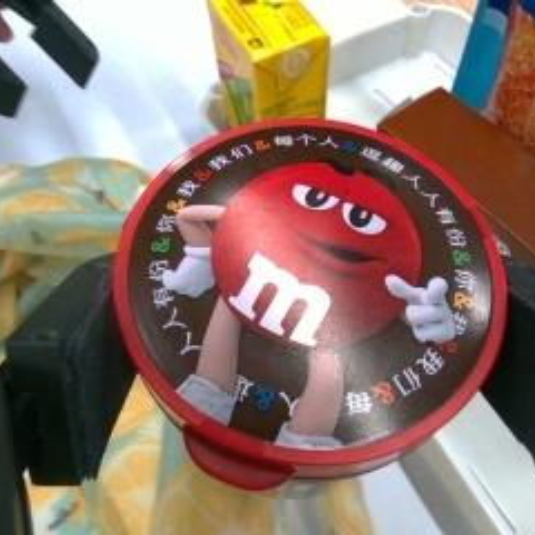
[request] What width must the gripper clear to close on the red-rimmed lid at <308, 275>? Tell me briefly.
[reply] Best guess: 63 millimeters.
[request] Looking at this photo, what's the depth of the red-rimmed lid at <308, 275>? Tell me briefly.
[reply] Somewhere near 80 millimeters.
